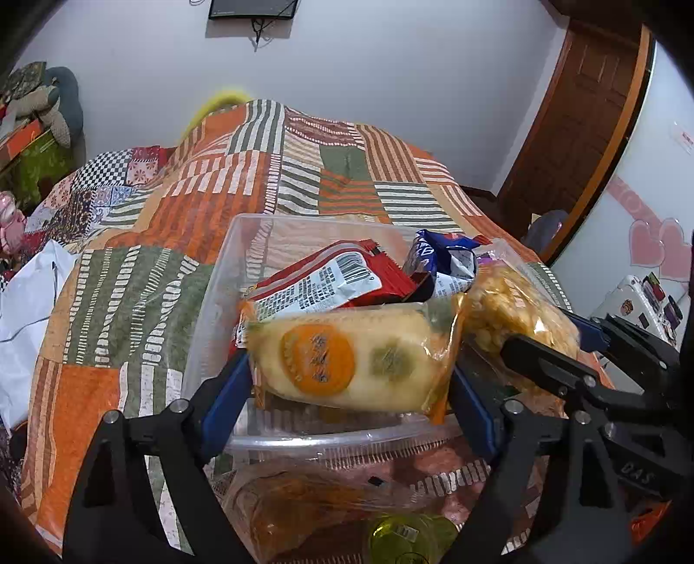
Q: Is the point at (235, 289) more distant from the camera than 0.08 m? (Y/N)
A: Y
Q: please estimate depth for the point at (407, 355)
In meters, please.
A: Roughly 0.090 m
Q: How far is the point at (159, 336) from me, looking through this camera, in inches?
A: Roughly 6.2 in
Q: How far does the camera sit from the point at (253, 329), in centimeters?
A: Roughly 10.3 cm
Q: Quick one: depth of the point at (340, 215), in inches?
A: Roughly 16.7 in
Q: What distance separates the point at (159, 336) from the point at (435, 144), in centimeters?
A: Roughly 187.4 cm
